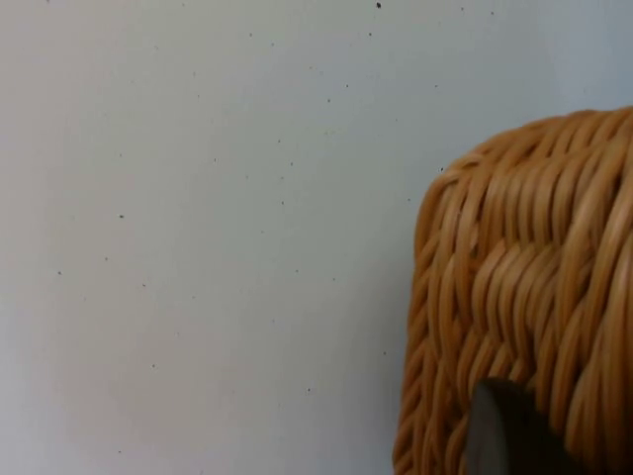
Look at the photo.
What's the depth to the spot at pixel 114,18, in inches?
8.1
What's the depth to the spot at pixel 26,321, in inches?
7.8
What's the depth to the spot at pixel 356,336, in inches?
11.5
What's the depth to the spot at pixel 48,123, in inches?
7.7
What's the depth to the spot at pixel 10,415, in inches?
7.8
What's the depth to the spot at pixel 374,382, in inches?
11.9
